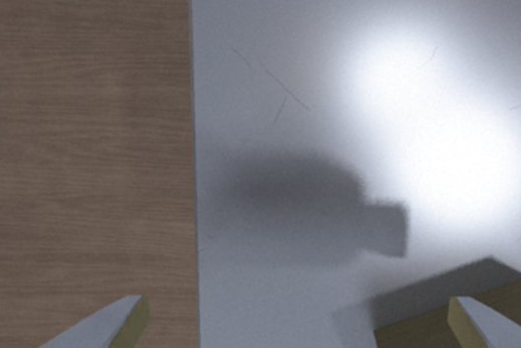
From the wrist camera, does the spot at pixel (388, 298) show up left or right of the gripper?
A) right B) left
A)
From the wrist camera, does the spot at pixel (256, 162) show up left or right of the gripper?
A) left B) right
A)
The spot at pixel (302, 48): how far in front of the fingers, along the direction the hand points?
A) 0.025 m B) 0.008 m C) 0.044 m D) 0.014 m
C)
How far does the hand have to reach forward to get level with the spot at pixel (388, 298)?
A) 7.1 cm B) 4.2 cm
B)
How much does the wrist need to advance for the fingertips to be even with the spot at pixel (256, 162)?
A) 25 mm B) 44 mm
B)
